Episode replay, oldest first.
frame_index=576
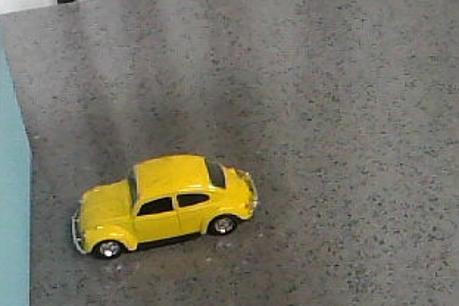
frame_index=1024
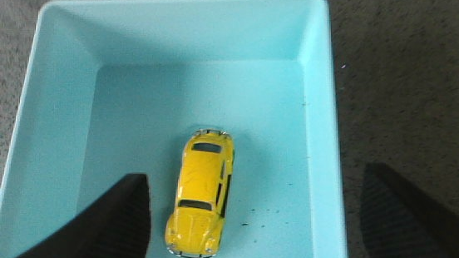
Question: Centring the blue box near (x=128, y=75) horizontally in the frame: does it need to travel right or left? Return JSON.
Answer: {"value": "right"}

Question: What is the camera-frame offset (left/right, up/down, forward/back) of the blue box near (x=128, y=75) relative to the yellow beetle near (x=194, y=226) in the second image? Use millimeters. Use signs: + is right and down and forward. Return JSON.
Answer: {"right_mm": -88, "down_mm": -127, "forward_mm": 99}

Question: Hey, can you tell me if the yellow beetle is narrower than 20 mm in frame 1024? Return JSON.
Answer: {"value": false}

